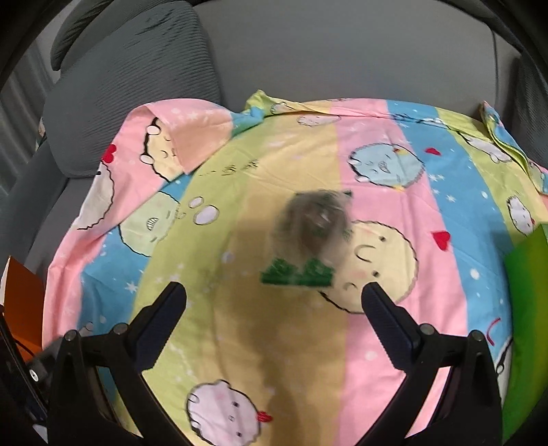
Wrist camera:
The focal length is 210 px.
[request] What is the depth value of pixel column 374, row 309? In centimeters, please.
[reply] 8.8 cm
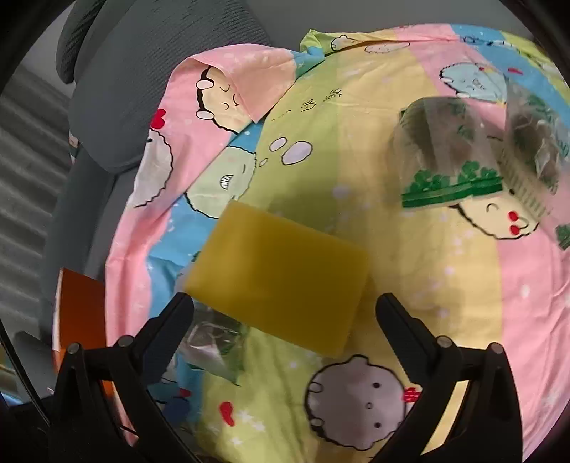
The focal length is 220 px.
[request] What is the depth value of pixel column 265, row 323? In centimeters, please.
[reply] 10.8 cm
